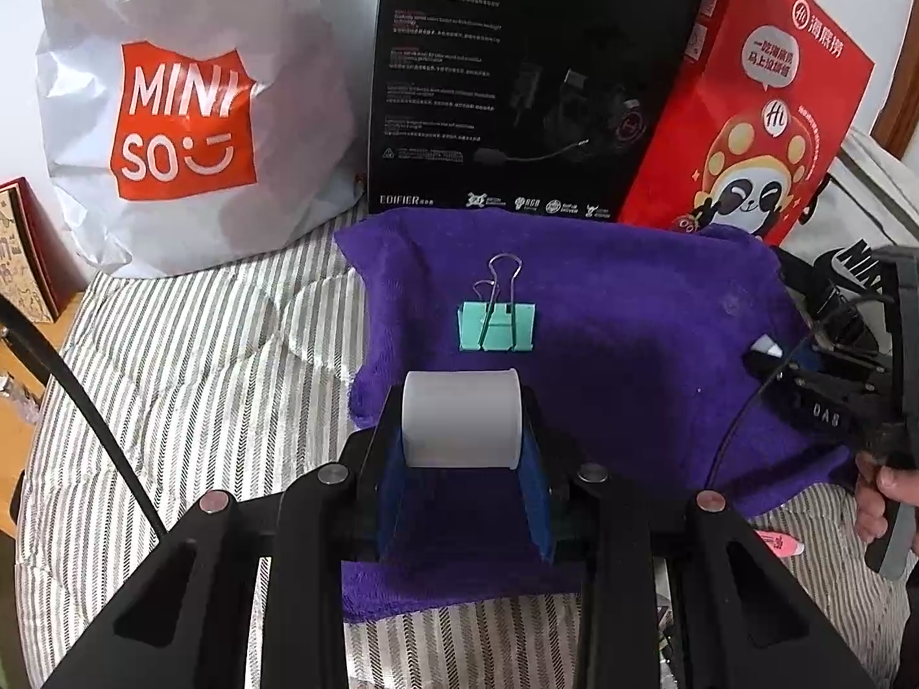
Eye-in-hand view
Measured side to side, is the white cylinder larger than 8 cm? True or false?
False

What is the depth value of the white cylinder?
9.9 cm

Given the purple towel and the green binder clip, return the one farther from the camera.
The purple towel

